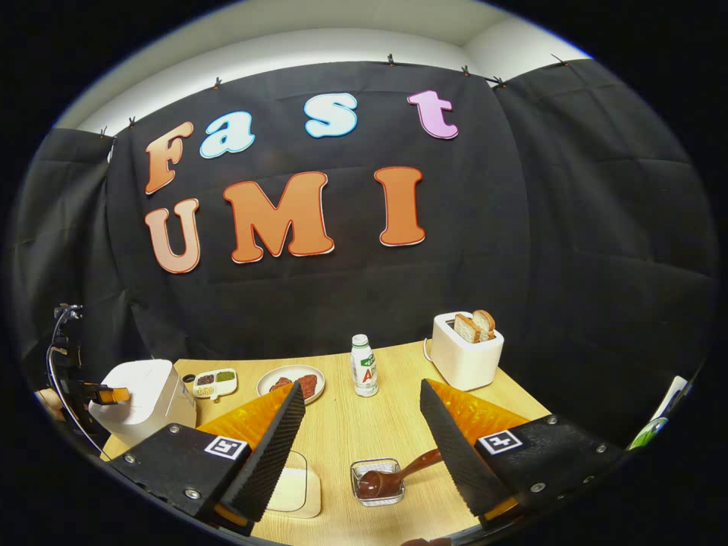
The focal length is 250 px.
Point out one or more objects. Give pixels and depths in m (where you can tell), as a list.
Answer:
- dark wooden spoon [396, 476]
- pale wood-grain table [362, 425]: 0.422 m

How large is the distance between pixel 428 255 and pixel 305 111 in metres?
0.743

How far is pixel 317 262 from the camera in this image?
79.8 centimetres

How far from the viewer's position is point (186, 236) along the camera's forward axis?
727mm

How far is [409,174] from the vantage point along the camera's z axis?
0.754 meters

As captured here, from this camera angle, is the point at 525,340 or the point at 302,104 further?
the point at 525,340

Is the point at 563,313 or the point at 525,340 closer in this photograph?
the point at 563,313

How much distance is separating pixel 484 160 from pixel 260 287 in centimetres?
101.5

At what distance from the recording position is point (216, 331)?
2.717 ft

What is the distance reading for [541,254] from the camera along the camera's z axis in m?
0.771

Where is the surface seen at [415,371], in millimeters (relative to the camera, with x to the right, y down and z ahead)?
(146, 308, 610)

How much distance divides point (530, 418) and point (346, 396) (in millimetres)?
446

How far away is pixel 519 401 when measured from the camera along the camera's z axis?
388mm

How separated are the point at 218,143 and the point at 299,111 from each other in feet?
1.063

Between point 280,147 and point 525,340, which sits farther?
point 525,340

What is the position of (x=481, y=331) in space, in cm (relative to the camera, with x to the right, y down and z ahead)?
(27.4, 15.4, 50.2)

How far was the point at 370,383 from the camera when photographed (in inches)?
20.35

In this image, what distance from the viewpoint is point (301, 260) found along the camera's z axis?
792 mm
